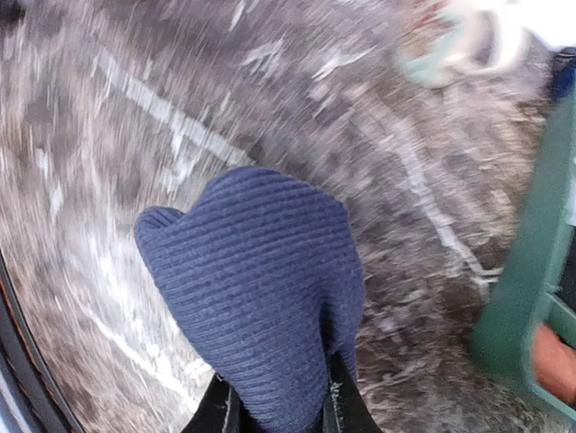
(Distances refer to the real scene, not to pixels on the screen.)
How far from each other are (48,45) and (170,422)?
443mm

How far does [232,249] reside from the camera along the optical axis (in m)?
0.062

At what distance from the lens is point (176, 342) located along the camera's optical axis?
0.212 meters

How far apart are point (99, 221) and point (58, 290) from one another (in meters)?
0.069

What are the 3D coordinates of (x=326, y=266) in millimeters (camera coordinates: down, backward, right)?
(11, -74, 9)

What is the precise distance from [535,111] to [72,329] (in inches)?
19.93

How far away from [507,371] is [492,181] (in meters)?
0.169

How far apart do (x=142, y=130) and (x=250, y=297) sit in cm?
24.9

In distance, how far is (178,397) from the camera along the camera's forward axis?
0.656 ft

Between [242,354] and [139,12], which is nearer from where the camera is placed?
[242,354]

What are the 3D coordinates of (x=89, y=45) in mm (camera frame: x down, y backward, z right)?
(-200, -293, -230)

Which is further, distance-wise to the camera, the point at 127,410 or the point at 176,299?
the point at 127,410

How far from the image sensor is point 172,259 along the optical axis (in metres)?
0.063

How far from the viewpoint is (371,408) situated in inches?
7.94

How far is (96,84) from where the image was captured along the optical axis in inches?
10.83

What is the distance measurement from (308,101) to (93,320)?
0.255 m

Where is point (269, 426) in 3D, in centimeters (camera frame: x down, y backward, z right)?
(4.7, -6.2, -0.4)

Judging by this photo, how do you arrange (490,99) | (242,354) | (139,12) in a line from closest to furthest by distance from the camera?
(242,354) < (490,99) < (139,12)

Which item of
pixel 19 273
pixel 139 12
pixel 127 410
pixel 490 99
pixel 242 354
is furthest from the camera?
pixel 139 12

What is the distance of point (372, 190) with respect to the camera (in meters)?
0.249

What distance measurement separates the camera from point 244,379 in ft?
0.194

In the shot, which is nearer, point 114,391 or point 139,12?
point 114,391

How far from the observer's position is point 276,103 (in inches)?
10.63
